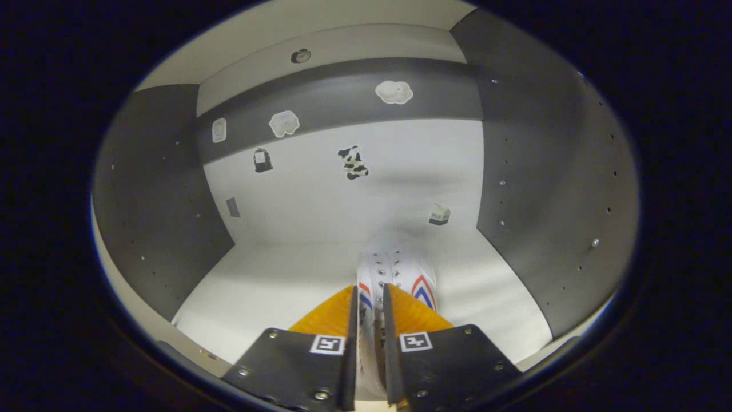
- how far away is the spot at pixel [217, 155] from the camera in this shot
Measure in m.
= 0.239
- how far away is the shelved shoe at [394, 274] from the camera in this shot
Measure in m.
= 0.178
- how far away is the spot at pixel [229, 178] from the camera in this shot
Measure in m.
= 0.262
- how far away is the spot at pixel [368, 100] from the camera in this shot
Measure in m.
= 0.207
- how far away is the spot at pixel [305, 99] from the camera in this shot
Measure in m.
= 0.205
